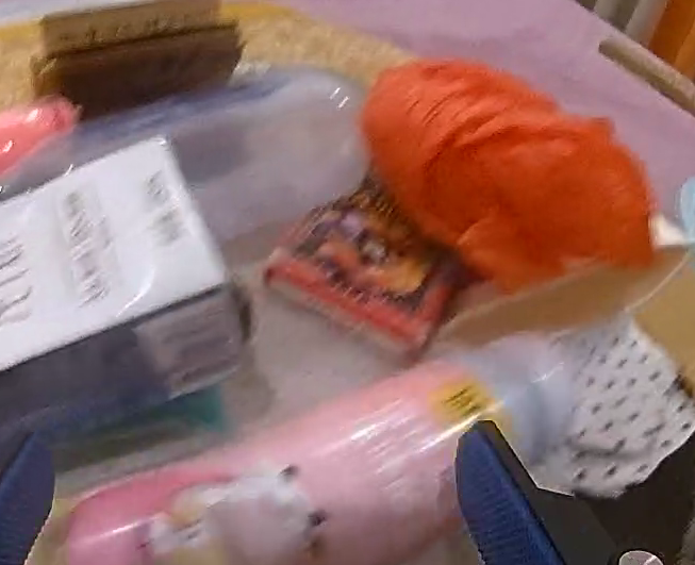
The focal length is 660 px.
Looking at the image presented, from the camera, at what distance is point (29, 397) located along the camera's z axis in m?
0.137

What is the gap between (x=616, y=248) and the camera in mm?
183

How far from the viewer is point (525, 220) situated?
0.643 feet

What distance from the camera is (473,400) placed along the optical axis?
0.536 feet

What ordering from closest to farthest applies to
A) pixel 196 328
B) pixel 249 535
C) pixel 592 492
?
pixel 249 535 < pixel 196 328 < pixel 592 492

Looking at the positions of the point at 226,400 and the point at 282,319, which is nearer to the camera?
the point at 226,400

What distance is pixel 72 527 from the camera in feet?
0.378

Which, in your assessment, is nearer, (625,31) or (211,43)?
(211,43)

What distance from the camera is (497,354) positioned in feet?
0.605

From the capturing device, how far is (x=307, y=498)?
0.431ft

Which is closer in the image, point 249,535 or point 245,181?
point 249,535

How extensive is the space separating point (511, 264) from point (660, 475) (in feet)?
0.354

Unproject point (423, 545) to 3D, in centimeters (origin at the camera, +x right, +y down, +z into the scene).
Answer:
(1.9, 6.3, 14.8)

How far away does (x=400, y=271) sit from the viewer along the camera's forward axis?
23.3 cm

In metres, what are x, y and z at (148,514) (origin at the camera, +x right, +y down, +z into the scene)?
(-0.038, 0.046, 0.119)

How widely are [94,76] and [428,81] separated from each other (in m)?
0.128

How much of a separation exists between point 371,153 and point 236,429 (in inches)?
4.35

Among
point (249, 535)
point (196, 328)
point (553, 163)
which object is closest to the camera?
point (249, 535)

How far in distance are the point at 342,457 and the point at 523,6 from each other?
1373 millimetres

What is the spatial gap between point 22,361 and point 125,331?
0.024 m

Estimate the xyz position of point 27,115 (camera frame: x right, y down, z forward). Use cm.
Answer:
(-11.4, -6.1, 21.1)

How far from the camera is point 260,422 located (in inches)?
7.76

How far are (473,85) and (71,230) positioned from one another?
0.141 meters
